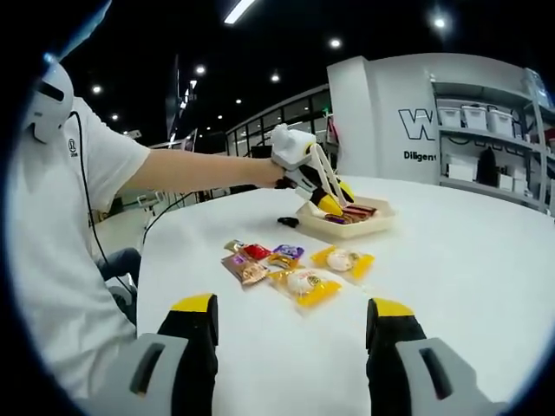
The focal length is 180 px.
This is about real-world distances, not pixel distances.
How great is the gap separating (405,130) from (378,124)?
16.42 inches

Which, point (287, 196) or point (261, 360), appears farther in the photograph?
point (287, 196)

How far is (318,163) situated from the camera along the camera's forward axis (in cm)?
31.3

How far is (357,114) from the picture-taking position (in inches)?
87.71

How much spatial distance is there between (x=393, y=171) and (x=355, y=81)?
147.9cm

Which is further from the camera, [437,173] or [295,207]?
[437,173]

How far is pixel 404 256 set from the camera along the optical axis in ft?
0.73

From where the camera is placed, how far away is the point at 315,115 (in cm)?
347.1

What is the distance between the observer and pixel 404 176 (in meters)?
2.20

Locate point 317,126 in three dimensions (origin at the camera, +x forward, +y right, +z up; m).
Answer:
(3.499, 0.645, 1.887)

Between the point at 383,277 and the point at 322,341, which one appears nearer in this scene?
the point at 322,341

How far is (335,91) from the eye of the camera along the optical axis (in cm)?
233.3

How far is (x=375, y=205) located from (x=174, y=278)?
42.9cm

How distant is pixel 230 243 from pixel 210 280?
0.10 meters

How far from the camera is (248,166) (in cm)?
35.9

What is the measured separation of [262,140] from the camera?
4823mm

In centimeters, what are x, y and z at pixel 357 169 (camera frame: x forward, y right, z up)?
(251.5, 104.6, 68.2)

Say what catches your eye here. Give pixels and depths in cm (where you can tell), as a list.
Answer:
- white table (468,251)
- container (347,229): 28.7 cm
